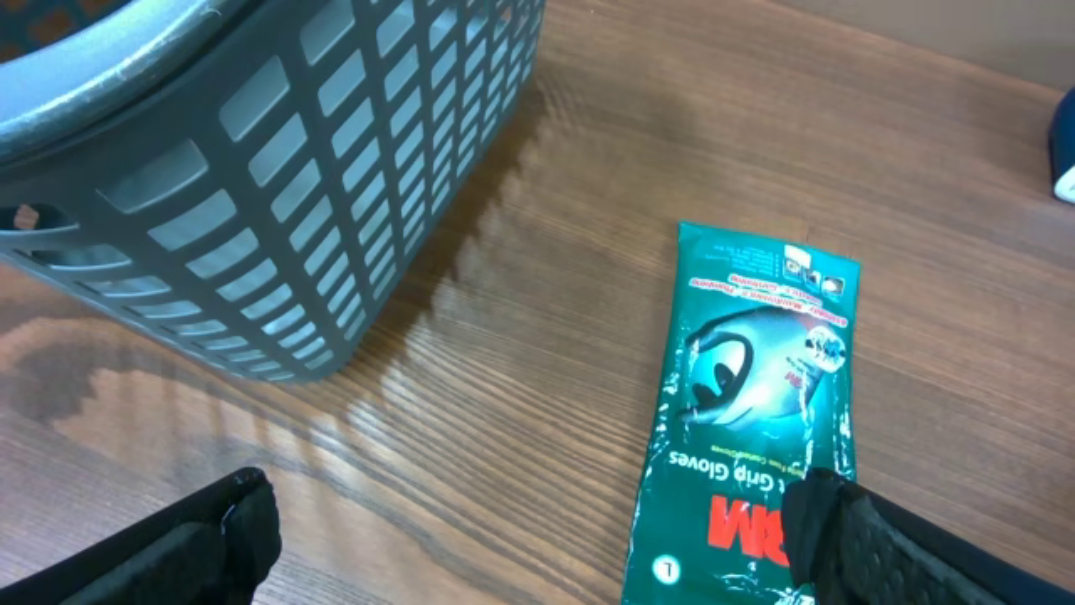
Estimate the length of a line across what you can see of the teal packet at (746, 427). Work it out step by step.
Physical size ≈ 12.9 cm
Opposite edges: (655, 413), (853, 445)
Apparent size = sqrt((853 - 655)^2 + (445 - 413)^2) = 201 px
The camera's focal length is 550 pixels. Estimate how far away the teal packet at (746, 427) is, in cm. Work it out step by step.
Distance from the camera = focal length * physical size / apparent size = 550 * 12.9 / 201 = 35.3 cm
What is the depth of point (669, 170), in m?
0.464
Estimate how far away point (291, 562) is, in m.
0.316
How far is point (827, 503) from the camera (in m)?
0.087
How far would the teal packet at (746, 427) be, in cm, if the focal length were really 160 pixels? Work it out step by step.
Distance from the camera = focal length * physical size / apparent size = 160 * 12.9 / 201 = 10.3 cm
